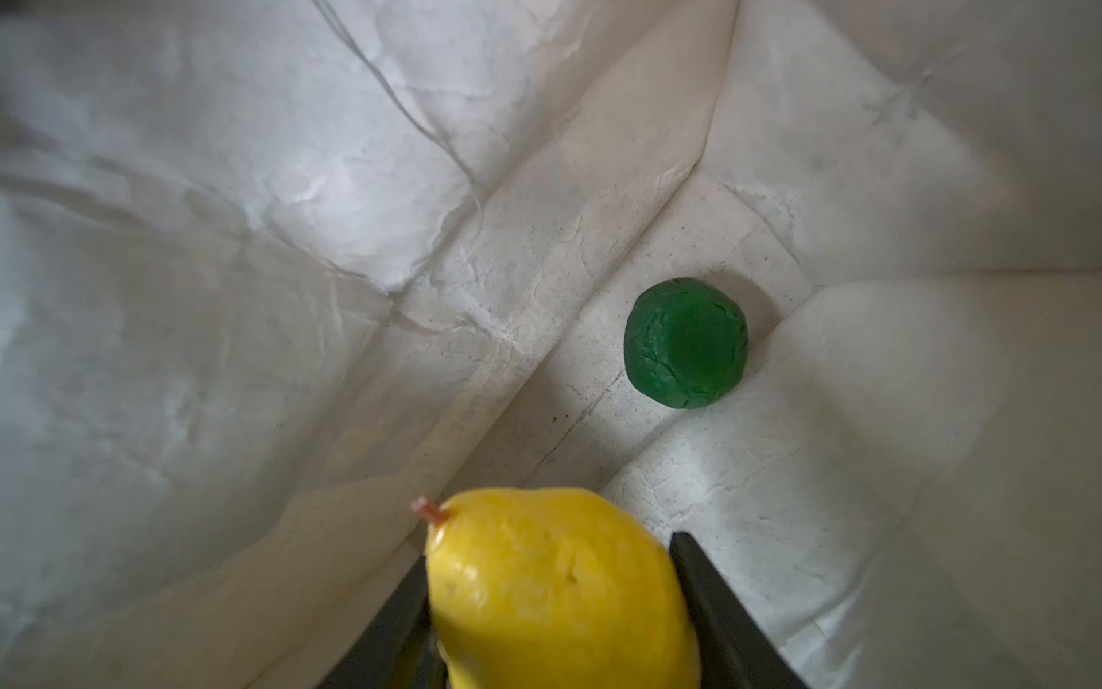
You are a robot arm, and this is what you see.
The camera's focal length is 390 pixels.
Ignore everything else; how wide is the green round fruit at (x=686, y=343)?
roughly 65 mm
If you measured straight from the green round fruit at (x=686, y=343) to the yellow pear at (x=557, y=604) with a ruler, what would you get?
roughly 158 mm
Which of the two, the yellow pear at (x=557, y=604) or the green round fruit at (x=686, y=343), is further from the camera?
the green round fruit
